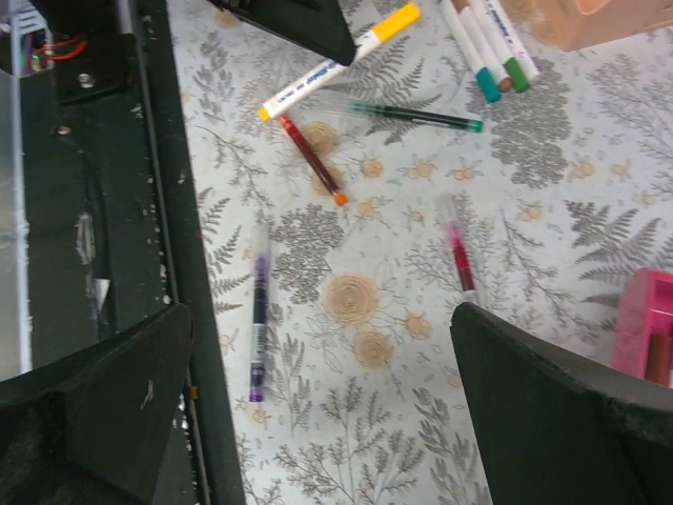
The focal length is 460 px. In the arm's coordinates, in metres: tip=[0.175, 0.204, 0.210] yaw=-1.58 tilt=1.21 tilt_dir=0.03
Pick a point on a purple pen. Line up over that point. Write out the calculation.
Purple pen: at (262, 230)
Where the gripper would land: (354, 371)
Error right in the picture ≈ -0.074 m
Error up in the picture ≈ 0.116 m
Picture right, in the arm's axes = (cos(yaw), sin(yaw)) = (cos(-1.58), sin(-1.58)) = (-0.009, -1.000)
Picture up, in the arm's axes = (-sin(yaw), cos(yaw)) = (1.000, -0.009)
Move = error right × picture right + error up × picture up = -0.074 × (-0.009, -1.000) + 0.116 × (1.000, -0.009) = (0.117, 0.073) m
Target = tip + move = (0.175, 0.204) + (0.117, 0.073) = (0.292, 0.277) m
Distance to move = √(0.117² + 0.073²) = 0.138 m
Lined up before moving (within 0.02 m)? 0.138 ≥ 0.02, so no
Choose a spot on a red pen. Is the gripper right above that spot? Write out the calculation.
Red pen: at (290, 126)
Where the gripper would land: (354, 371)
Error right in the picture ≈ -0.051 m
Error up in the picture ≈ 0.210 m
Picture right, in the arm's axes = (cos(yaw), sin(yaw)) = (cos(-1.58), sin(-1.58)) = (-0.009, -1.000)
Picture up, in the arm's axes = (-sin(yaw), cos(yaw)) = (1.000, -0.009)
Move = error right × picture right + error up × picture up = -0.051 × (-0.009, -1.000) + 0.210 × (1.000, -0.009) = (0.210, 0.049) m
Target = tip + move = (0.175, 0.204) + (0.210, 0.049) = (0.385, 0.253) m
Distance to move = √(0.210² + 0.049²) = 0.216 m
Lined up (within 0.02 m)? 0.216 ≥ 0.02, so no
